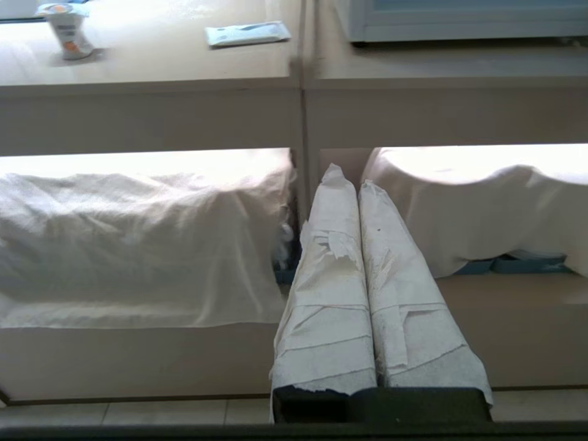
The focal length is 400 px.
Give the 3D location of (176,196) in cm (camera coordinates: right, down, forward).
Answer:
(-23.6, -4.9, 82.3)

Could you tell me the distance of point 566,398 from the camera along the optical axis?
40.70 inches

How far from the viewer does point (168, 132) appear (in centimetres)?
55.4

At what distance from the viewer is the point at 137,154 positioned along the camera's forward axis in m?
0.893

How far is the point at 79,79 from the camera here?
1.702 ft

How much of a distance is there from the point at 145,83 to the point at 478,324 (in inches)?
31.23

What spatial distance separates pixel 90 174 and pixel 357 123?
2.016 ft

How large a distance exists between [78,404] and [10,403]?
17.0cm

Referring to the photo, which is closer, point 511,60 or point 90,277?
point 511,60

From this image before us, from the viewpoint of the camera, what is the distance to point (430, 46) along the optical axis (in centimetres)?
54.9

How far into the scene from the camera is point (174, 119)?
54.0cm

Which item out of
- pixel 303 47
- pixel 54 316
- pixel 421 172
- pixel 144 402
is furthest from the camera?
pixel 144 402

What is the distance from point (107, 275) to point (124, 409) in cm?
48.0

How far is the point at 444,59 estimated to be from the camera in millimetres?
517

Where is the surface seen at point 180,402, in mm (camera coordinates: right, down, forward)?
(-312, 501, 1116)

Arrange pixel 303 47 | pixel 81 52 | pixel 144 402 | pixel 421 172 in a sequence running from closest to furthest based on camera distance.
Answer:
pixel 303 47
pixel 81 52
pixel 421 172
pixel 144 402

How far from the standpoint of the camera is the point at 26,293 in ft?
2.900

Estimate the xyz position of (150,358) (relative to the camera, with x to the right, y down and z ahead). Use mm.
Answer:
(-337, 327, 963)

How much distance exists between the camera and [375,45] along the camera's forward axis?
56.7cm

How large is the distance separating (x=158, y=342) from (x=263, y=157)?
0.479 meters

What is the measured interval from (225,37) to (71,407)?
42.28 inches

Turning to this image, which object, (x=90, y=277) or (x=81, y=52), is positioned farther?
(x=90, y=277)

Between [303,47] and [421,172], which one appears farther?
[421,172]
